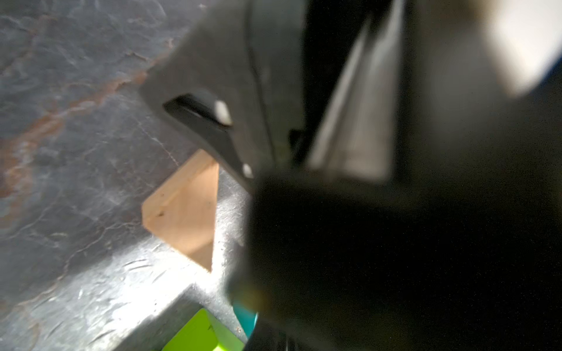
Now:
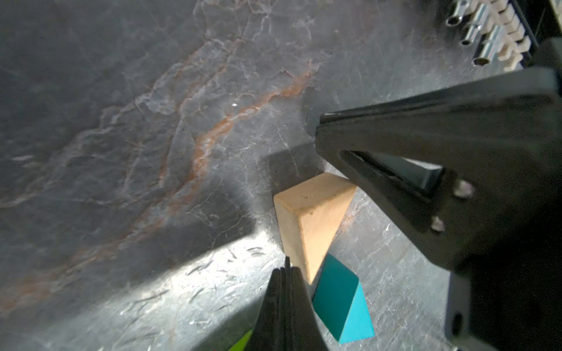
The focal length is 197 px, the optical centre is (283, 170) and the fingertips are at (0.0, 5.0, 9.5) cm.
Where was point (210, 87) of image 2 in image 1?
[9, 77]
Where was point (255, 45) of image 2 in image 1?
[77, 23]
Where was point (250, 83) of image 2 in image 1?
[79, 70]
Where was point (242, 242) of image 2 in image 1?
[113, 258]
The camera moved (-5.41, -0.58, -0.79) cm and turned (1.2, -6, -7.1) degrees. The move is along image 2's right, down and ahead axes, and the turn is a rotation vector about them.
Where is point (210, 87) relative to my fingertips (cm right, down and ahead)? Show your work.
In image 1: (9, 77)
Lens distortion: small
Without the rotation = (9, 77) rotated by (-1.2, 6, 7.1) degrees = (75, 65)
Parallax in x = 75 − 210 = -135 px
Pixels from centre = 75 − 283 = -208 px
Depth = (focal length × move right − pixels from centre × move ahead) / parallax = (197 × (-5.41) − (-208) × (-0.79)) / (-135) = (-1065.77 − 164.32) / (-135) = -1230.09 / (-135) = 9.1 cm
Right of the camera ≈ -3.4 cm
Down from the camera ≈ -3.6 cm
From the fingertips = (right, down, depth) − fingertips = (-3.4, -3.6, 9.1) − (0.0, 5.0, 9.5) = (-3.4, -8.6, -0.4) cm
Would the fingertips close on that exact spot? no
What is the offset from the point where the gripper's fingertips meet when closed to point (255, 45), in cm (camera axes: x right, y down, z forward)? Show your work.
In image 1: (77, 23)
Lens distortion: small
Without the rotation = (77, 23) rotated by (-1.2, 6, 7.1) degrees = (135, 21)
Parallax in x = 135 − 255 = -120 px
Pixels from centre = 135 − 283 = -148 px
Depth = (focal length × move right − pixels from centre × move ahead) / parallax = (197 × (-5.41) − (-148) × (-0.79)) / (-120) = (-1065.77 − 116.92) / (-120) = -1182.69 / (-120) = 9.9 cm
Right of the camera ≈ -1.4 cm
Down from the camera ≈ -5.9 cm
From the fingertips = (right, down, depth) − fingertips = (-1.4, -5.9, 9.9) − (0.0, 5.0, 9.5) = (-1.4, -10.9, 0.4) cm
Would the fingertips close on that exact spot? no
